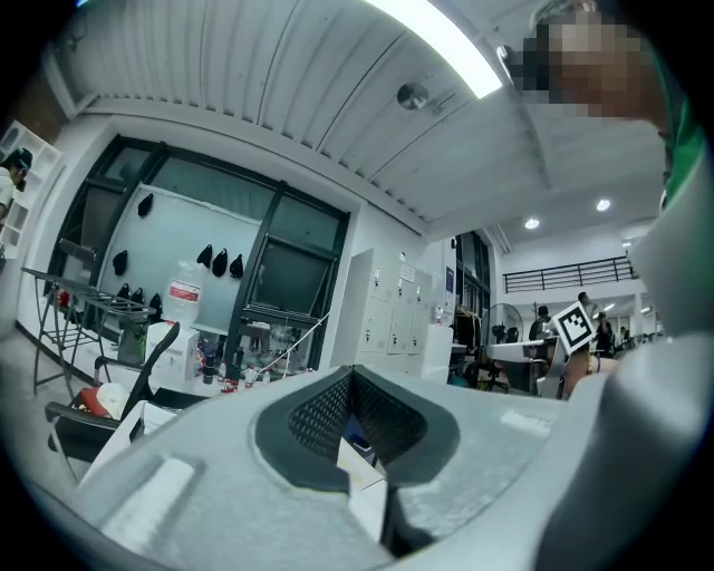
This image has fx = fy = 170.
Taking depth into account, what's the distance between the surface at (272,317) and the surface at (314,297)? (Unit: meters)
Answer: 0.60m
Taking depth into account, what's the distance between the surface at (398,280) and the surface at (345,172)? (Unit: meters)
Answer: 1.47m
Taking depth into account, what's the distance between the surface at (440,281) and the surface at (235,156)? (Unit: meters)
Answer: 3.49m
